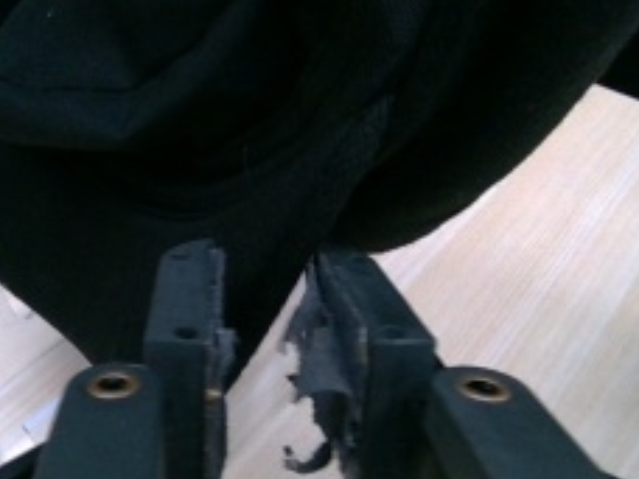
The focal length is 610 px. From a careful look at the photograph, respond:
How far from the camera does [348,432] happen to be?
0.277 ft

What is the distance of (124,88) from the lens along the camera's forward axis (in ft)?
0.457

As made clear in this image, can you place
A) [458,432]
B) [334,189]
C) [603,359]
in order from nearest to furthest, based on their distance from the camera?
[458,432] < [334,189] < [603,359]

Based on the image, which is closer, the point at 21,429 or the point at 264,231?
the point at 264,231

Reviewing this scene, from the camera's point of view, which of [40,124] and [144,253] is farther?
[144,253]

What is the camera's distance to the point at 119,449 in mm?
57

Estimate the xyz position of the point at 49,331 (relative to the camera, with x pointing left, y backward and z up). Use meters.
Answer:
(0.119, -0.251, -0.041)

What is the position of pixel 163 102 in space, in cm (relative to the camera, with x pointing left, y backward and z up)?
(3.5, -13.6, 3.1)

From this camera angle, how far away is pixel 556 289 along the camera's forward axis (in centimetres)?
32.9

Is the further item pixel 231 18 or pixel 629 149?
pixel 629 149

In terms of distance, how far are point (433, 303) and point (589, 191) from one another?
14.1 cm

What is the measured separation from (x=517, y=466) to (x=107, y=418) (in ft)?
0.135

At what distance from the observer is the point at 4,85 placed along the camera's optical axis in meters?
0.144

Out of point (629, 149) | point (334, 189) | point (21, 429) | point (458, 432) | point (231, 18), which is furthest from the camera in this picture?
point (629, 149)

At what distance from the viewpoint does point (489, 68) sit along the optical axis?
11.4 cm

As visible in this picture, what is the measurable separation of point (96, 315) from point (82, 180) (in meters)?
0.043

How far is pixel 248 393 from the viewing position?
26.2cm

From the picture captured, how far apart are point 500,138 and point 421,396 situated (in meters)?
0.059

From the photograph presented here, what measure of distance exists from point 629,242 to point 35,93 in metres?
0.324

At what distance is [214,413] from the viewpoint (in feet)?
0.253

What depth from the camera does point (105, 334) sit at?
181mm

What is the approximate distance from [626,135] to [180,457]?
42.8 centimetres

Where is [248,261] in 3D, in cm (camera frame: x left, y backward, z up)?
(1.3, -11.2, -0.4)
